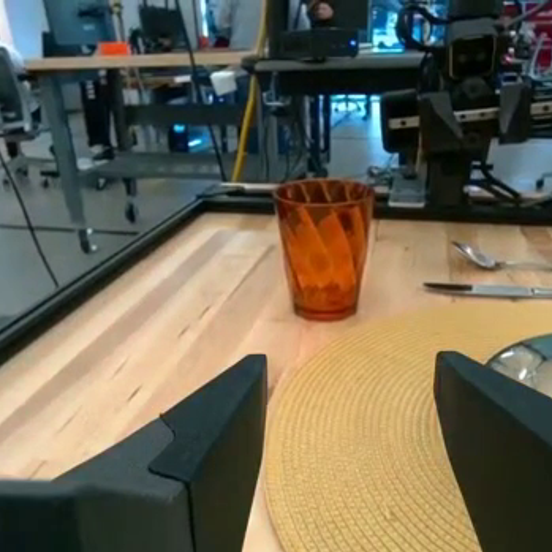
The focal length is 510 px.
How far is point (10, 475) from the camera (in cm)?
30.8
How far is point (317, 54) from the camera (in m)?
1.033
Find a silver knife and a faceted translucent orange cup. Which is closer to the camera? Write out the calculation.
Silver knife: pixel (502, 291), depth ≈ 50.7 cm
Faceted translucent orange cup: pixel (323, 206), depth ≈ 42.0 cm
Comparison: 42.0 < 50.7
Closer: faceted translucent orange cup
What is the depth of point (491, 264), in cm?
56.7
